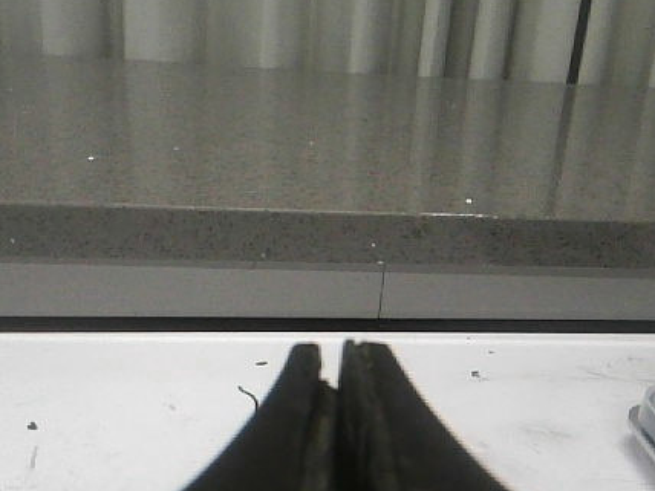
[INFO] distance the spot at pixel (550,277) to the spot at pixel (450,66) (centimeters): 59.7
[INFO] the spot at pixel (550,277) depth value (centimeters): 56.2
[INFO] spatial distance the spot at pixel (63,406) to the spot at pixel (366,49) (centimeters): 74.6
